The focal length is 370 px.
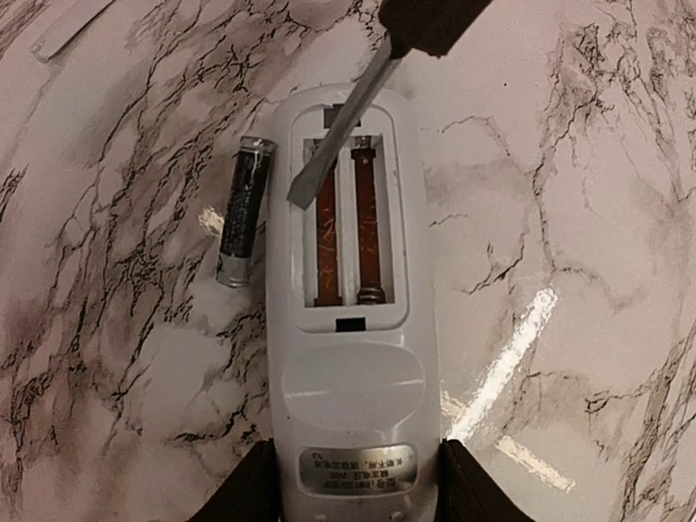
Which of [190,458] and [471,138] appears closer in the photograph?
[190,458]

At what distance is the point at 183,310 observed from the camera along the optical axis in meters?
0.113

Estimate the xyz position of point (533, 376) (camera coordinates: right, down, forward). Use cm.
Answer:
(6.5, 3.9, 11.8)

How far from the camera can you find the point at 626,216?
131 millimetres

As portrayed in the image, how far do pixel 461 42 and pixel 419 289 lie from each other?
12.0 centimetres

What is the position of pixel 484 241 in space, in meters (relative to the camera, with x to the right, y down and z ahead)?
(0.046, -0.009, 0.124)

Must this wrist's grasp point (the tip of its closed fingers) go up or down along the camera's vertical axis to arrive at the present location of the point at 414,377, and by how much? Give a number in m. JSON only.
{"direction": "up", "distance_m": 0.028}

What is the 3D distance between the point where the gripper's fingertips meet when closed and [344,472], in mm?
19

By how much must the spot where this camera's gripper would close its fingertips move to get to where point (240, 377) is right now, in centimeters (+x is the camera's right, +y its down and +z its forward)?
(-3.8, -1.8, 1.8)

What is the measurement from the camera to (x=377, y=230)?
0.304ft

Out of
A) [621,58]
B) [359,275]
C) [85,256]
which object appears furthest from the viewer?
[621,58]

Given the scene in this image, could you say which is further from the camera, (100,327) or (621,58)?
(621,58)

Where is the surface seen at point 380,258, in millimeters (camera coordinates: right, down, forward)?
(6, -3, 91)

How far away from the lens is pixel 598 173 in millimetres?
133

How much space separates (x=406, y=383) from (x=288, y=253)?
41 millimetres

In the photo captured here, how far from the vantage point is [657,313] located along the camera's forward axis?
12.6cm

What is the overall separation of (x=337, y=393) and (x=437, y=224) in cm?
6.9

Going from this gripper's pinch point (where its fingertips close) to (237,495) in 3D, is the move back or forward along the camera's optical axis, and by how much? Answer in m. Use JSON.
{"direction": "back", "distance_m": 0.028}

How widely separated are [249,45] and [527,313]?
0.152 m

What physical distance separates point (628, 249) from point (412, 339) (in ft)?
0.384

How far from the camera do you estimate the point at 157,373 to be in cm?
10.9

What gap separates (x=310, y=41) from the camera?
0.131 metres

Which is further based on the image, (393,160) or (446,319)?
(446,319)

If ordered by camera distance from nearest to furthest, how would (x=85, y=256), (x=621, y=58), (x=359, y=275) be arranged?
(x=359, y=275) < (x=85, y=256) < (x=621, y=58)

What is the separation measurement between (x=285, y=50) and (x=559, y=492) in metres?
0.209

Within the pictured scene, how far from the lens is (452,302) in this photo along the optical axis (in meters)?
0.120

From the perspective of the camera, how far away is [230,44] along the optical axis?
12.8 centimetres
